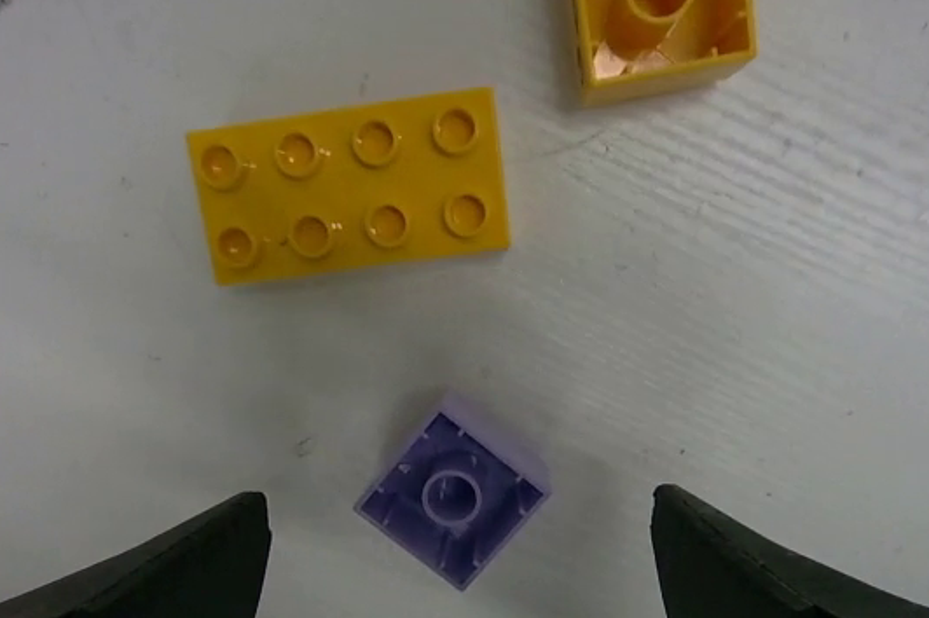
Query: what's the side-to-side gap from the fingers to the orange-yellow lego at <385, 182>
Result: I'd say 1.5cm left.
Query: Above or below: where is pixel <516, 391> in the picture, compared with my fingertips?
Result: In the picture, pixel <516, 391> is above the fingertips.
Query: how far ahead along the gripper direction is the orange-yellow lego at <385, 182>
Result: Roughly 4.5cm ahead of the tips.
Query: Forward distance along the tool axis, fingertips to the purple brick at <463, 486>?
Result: The purple brick at <463, 486> is 0.6cm ahead.
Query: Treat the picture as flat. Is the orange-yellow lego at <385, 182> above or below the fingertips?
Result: The orange-yellow lego at <385, 182> appears above the fingertips in the picture.
